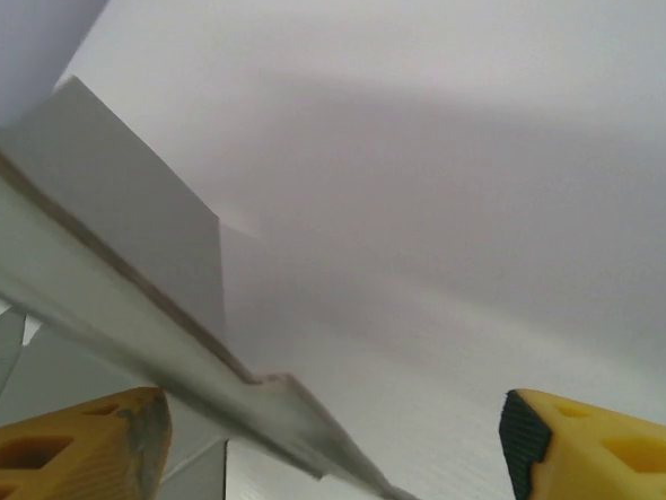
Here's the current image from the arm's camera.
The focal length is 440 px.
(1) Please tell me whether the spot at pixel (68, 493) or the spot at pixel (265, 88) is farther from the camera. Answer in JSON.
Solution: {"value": "spot at pixel (265, 88)"}
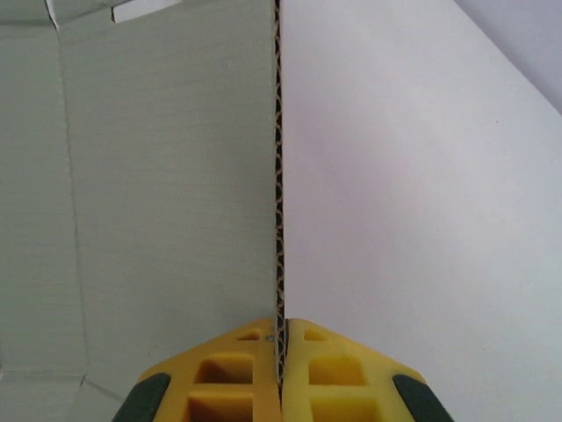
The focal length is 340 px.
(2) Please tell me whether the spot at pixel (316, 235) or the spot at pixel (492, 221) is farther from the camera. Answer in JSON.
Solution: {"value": "spot at pixel (492, 221)"}
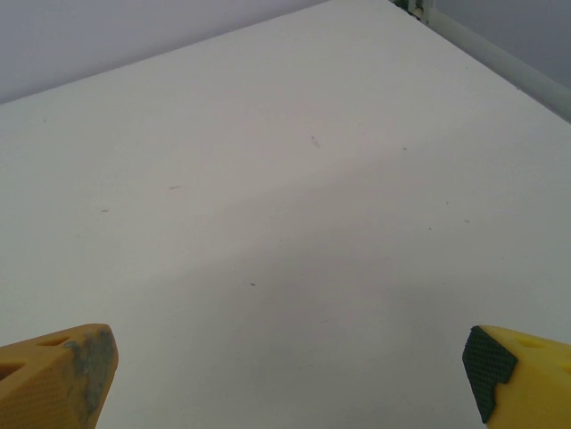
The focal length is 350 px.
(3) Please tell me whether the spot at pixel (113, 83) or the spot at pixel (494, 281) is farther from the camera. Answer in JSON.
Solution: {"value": "spot at pixel (113, 83)"}
